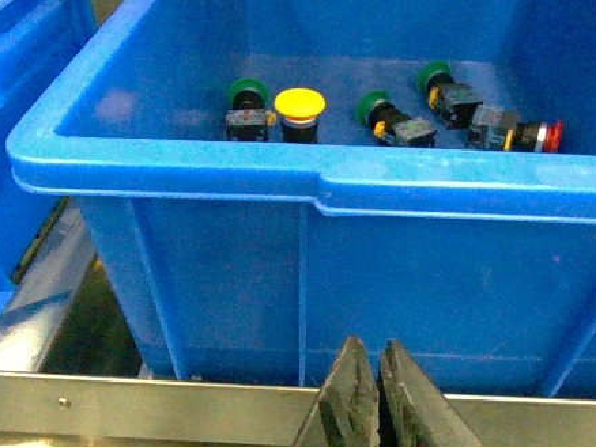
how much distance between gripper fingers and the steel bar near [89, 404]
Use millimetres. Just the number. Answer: 241
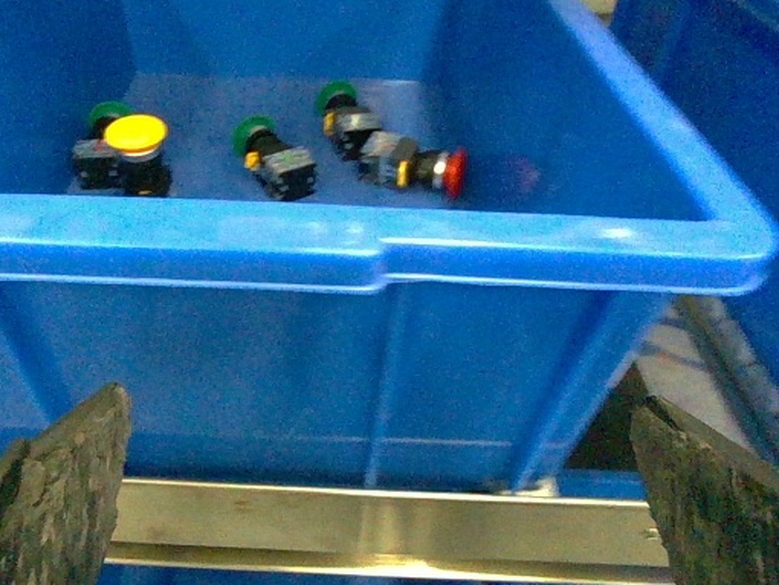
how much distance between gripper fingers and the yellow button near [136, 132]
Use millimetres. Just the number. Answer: 363
